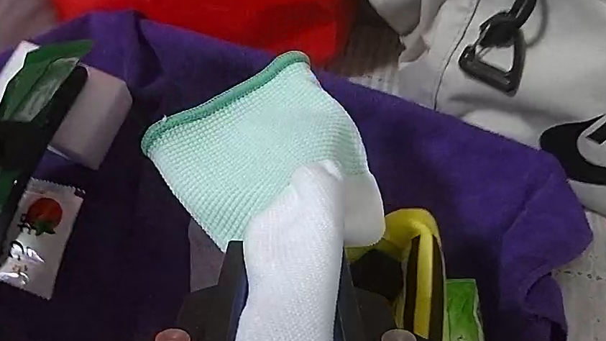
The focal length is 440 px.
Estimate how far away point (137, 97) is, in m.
0.27
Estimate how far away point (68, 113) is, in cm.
22.0
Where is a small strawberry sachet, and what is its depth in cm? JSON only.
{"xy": [39, 237], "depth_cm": 20.4}
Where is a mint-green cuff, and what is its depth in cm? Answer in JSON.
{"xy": [277, 172], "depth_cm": 14.0}
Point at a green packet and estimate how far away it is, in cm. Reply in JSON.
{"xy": [466, 316], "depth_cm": 16.7}
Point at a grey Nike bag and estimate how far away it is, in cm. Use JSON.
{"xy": [599, 57], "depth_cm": 16.9}
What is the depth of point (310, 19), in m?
0.26
